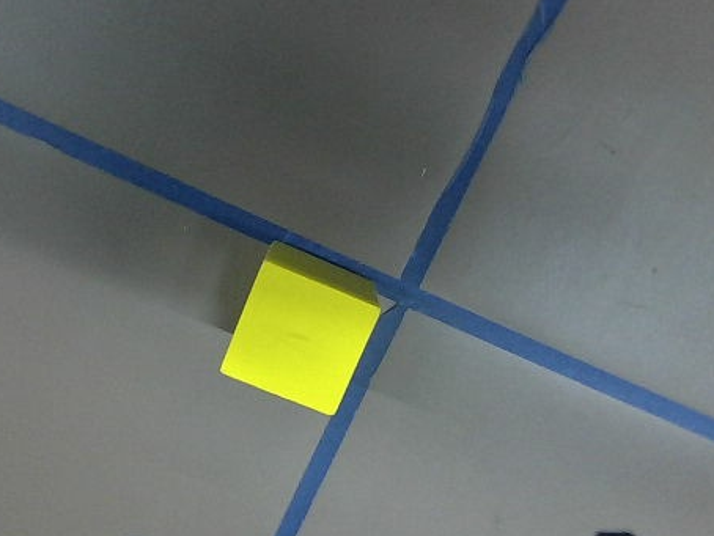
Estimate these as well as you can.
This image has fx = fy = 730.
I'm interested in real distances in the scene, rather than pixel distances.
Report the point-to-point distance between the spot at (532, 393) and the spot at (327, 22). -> 189 mm.
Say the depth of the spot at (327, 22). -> 309 mm.
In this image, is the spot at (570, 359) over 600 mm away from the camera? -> No.
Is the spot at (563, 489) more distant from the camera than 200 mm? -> Yes.
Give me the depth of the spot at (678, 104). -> 322 mm.
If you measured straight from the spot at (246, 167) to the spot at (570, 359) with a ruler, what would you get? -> 171 mm.
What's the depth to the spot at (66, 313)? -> 326 mm.
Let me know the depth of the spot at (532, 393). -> 343 mm.
